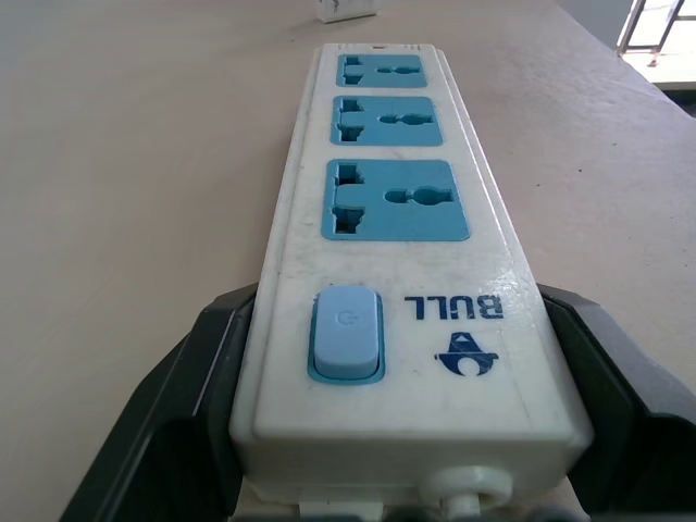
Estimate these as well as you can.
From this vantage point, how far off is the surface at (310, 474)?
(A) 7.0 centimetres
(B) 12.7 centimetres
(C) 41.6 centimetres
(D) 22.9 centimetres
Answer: A
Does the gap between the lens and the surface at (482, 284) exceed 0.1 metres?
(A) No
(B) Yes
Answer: A
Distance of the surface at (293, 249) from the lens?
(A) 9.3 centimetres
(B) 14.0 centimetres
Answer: A
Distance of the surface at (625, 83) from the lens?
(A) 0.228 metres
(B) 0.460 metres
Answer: A
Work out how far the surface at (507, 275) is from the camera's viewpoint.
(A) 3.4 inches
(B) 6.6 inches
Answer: A
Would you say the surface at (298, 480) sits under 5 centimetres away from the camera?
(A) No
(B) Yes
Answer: A
